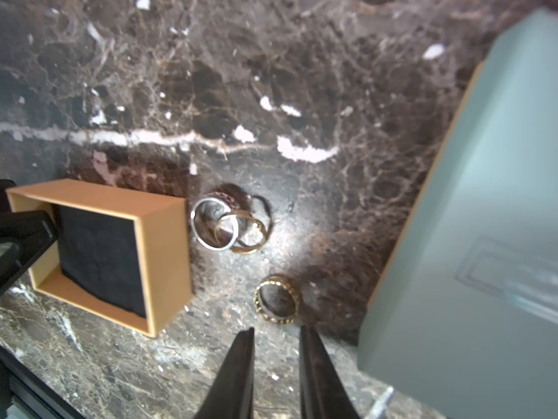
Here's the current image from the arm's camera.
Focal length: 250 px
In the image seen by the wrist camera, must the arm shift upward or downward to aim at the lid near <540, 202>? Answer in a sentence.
For pointing at the lid near <540, 202>, the required shift in the wrist image is up.
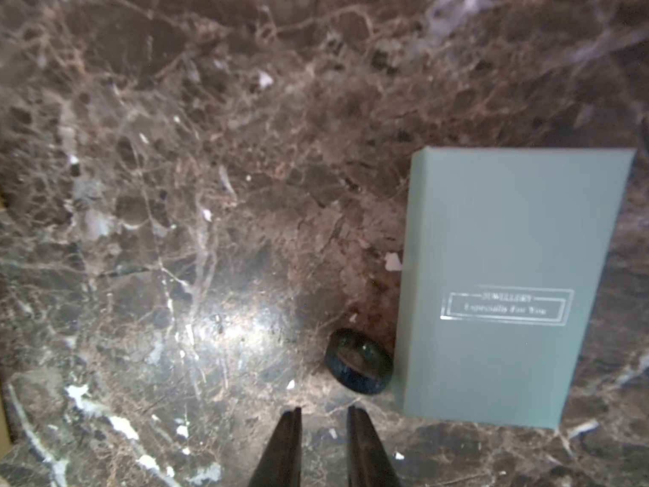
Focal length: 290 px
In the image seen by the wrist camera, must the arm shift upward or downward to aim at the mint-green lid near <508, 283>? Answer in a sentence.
For pointing at the mint-green lid near <508, 283>, the required shift in the wrist image is up.
